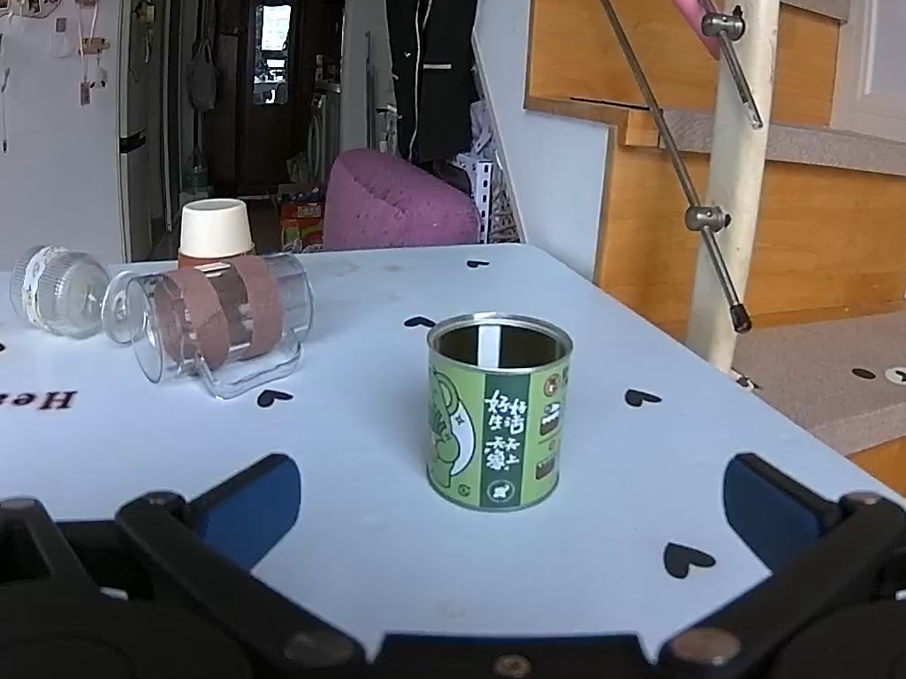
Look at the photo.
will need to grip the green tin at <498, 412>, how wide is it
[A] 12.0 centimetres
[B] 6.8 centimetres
B

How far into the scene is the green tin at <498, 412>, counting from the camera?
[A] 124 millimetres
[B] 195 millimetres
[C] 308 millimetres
C

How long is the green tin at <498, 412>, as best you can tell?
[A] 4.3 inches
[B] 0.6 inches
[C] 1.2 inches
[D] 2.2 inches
A

